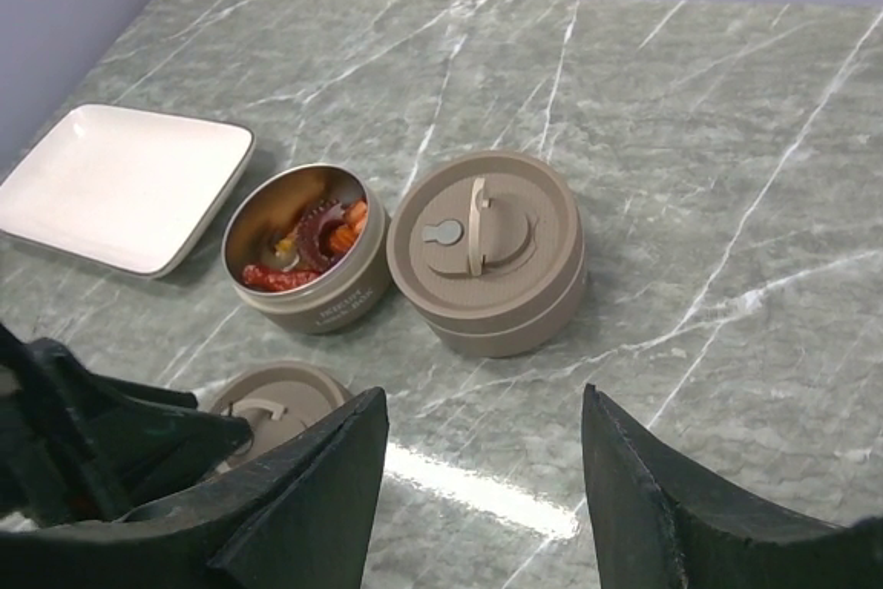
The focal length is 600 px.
(1) To bring the food at (328, 226) toward the lid at (485, 236), should the gripper drag it leftward in the image?
A: no
B: yes
Solution: A
(2) If the lid at (485, 236) were turned to face away from the food at (328, 226), which way would it face in the image, right or left?
A: left
B: right
Solution: B
(3) After spinning the image a full circle, would the white plate at (120, 187) lie right or left of centre?
A: right
B: left
Solution: B
